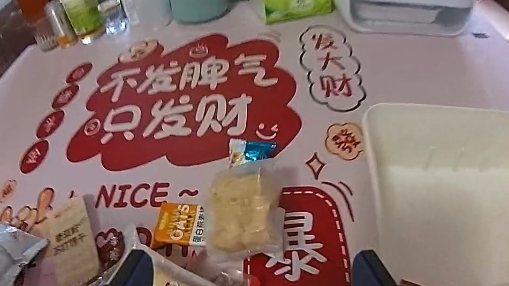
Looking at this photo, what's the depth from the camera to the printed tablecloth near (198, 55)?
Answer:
49 cm
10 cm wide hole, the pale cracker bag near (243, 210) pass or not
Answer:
yes
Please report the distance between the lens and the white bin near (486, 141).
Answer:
27 cm
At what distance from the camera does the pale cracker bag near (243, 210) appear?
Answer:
26 cm
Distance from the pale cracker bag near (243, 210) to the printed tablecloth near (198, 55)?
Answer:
32 cm
